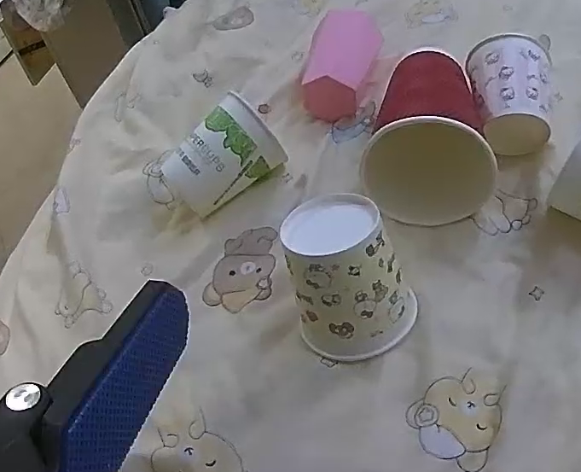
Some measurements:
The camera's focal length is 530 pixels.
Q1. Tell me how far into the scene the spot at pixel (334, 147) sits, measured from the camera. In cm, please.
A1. 41.5

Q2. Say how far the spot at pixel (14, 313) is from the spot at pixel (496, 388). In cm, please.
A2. 32.9

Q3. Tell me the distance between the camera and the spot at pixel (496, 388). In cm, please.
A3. 25.1

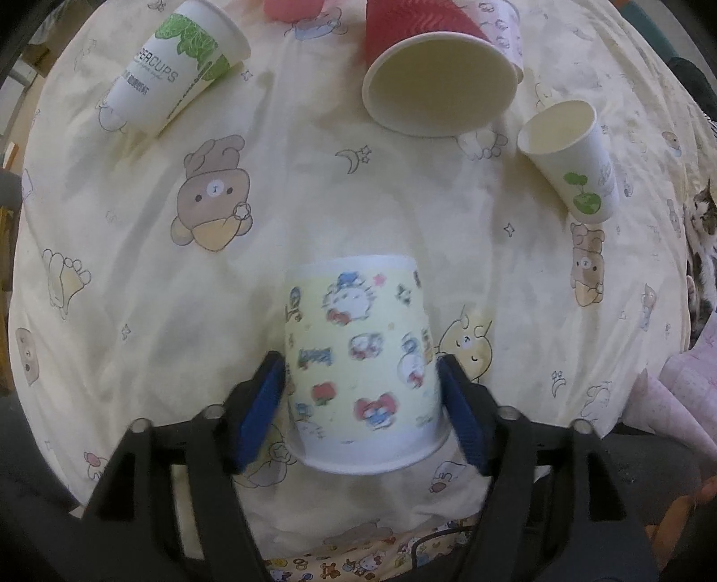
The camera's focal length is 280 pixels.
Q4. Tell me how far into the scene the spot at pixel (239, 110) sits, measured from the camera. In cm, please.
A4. 13.3

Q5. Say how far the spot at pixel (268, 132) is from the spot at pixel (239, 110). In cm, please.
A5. 2.8

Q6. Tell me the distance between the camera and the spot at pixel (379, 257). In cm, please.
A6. 9.5

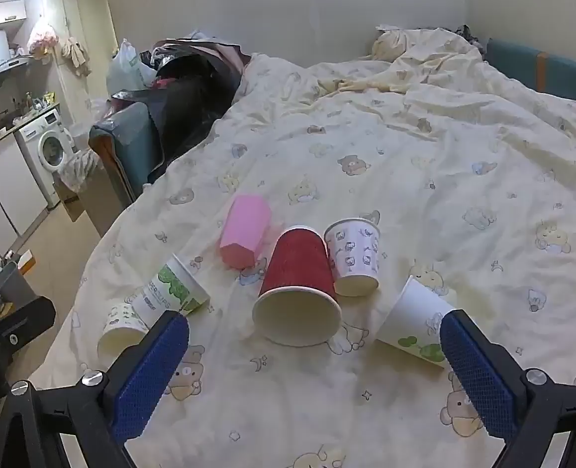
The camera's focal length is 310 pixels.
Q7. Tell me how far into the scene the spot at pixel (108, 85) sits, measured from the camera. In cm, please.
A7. 104.2

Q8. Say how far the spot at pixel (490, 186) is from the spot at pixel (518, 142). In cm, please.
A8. 21.0

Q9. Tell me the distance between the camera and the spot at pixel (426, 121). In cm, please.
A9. 67.5

